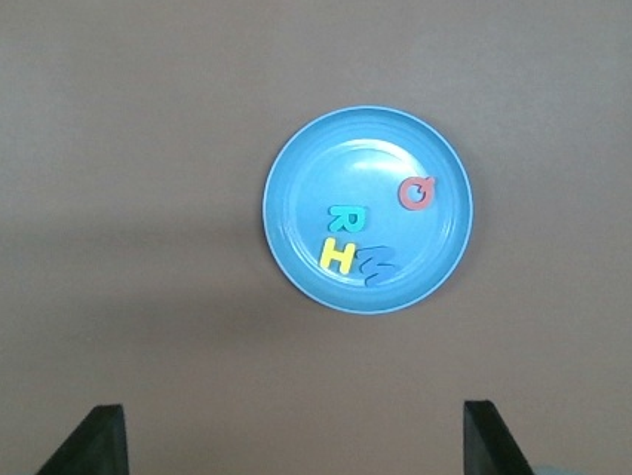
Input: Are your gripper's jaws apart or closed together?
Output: My gripper's jaws are apart.
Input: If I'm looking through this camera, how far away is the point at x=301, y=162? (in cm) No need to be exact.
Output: Around 55 centimeters
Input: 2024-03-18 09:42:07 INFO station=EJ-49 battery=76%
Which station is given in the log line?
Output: The station is EJ-49.
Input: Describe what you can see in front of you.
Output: A round blue plate sits on a plain grey-brown surface, holding a few colourful letter shapes. The dark tips of my gripper show at the bottom left and bottom right. A small bit of something light blue also peeks in at the bottom edge near the right gripper tip.
